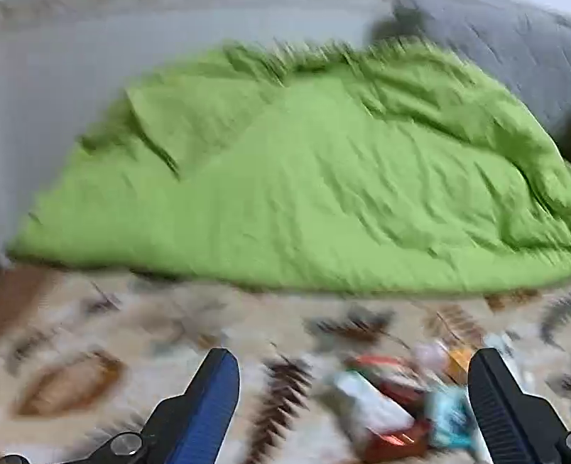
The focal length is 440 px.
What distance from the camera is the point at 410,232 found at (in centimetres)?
76.8

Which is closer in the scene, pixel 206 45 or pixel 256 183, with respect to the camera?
pixel 256 183

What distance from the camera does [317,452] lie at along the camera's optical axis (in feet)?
1.442

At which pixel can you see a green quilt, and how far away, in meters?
[329, 196], 0.775 meters

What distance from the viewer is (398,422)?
0.444 m

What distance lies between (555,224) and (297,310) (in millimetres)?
546

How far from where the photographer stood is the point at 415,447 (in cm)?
41.5

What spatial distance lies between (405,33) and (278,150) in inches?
17.73

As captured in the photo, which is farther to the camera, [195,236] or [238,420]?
[195,236]

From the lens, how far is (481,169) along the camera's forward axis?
83.1 centimetres

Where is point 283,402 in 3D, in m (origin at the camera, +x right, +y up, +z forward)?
(-0.007, -0.206, 0.505)

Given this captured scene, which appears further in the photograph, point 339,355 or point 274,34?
point 274,34

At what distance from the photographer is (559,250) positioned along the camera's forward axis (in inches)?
29.49

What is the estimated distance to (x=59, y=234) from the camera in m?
0.701

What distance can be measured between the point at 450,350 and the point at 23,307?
0.683m

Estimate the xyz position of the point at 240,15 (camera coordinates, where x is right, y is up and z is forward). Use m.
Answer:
(-0.122, 0.511, 0.948)

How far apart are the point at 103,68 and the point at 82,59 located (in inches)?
2.56

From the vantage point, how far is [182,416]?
0.291ft
